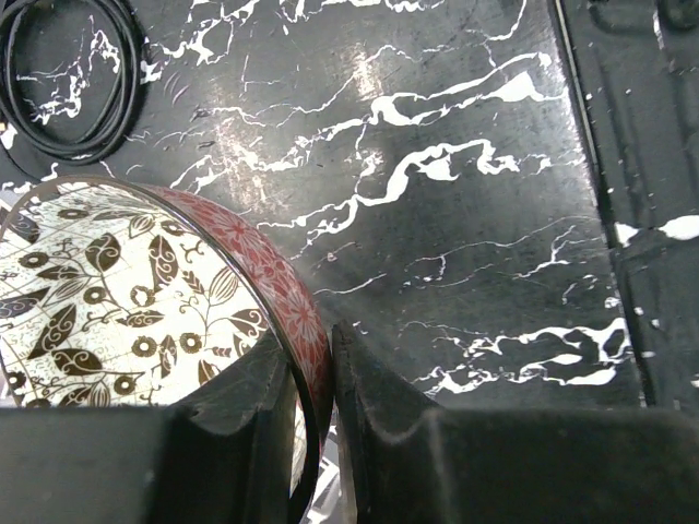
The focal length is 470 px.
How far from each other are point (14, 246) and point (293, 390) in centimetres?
9.7

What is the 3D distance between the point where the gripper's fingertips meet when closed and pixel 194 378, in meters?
0.057

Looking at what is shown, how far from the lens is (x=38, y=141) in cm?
36.4

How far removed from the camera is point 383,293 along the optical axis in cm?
32.0

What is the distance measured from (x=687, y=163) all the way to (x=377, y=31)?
0.189m

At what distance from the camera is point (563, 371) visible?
11.74 inches

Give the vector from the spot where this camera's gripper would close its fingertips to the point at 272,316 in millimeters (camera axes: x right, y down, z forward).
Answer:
(-5, -7, -47)

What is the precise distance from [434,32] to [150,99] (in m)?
0.206

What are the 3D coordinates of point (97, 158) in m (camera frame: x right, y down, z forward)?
(-0.198, -0.081, 0.358)

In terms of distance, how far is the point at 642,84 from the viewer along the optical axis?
262 millimetres

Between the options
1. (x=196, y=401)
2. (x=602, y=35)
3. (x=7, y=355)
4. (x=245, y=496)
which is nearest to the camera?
(x=245, y=496)

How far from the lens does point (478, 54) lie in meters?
0.279

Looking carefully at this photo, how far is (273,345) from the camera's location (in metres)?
0.110

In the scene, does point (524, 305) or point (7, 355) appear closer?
point (7, 355)

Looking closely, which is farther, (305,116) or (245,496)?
(305,116)

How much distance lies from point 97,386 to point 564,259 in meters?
0.254

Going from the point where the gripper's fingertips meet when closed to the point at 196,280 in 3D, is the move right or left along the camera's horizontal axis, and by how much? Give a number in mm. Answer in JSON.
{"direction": "left", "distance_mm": 42}

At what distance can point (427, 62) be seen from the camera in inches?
11.31

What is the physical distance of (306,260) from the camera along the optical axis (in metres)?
0.330

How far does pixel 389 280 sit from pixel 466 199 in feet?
0.235

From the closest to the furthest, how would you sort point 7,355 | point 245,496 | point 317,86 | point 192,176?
1. point 245,496
2. point 7,355
3. point 317,86
4. point 192,176

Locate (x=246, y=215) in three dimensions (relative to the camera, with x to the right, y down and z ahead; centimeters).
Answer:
(-7.5, -3.3, 33.7)

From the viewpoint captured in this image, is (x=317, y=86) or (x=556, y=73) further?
(x=317, y=86)

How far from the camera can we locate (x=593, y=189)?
27.6 centimetres

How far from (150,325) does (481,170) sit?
8.25 inches

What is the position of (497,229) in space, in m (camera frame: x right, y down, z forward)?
(0.090, -0.020, 0.294)

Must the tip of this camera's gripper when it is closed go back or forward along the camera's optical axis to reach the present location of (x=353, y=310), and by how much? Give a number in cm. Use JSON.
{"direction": "forward", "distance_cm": 17.9}
